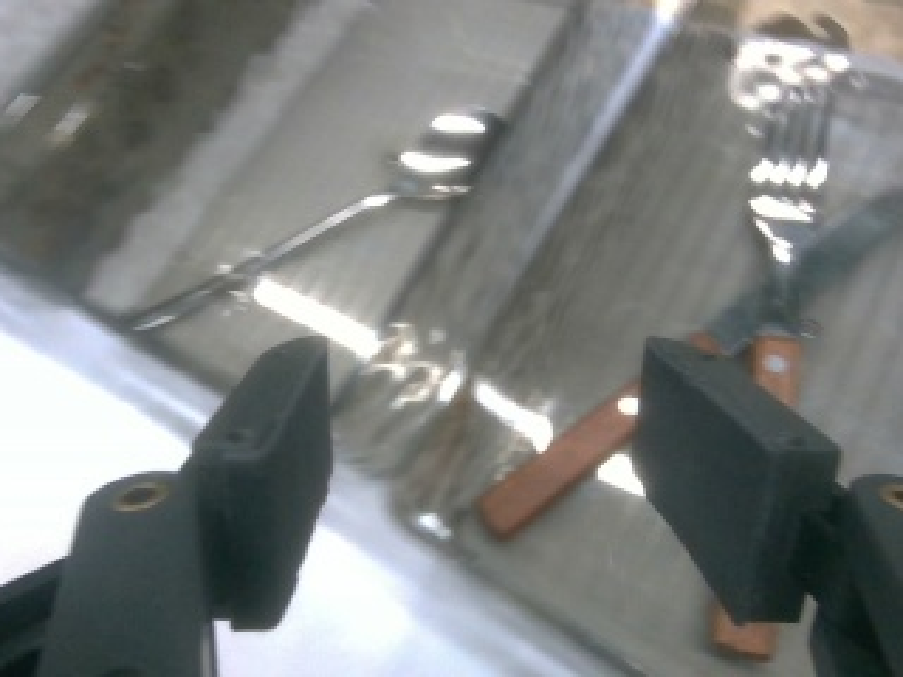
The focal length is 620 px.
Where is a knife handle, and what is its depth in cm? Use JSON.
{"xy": [543, 480], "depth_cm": 20.8}
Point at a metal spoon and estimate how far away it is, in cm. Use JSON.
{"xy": [438, 165], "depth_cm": 27.6}
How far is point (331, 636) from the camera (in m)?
0.205
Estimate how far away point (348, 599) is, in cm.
20.9
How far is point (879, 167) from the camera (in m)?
0.236
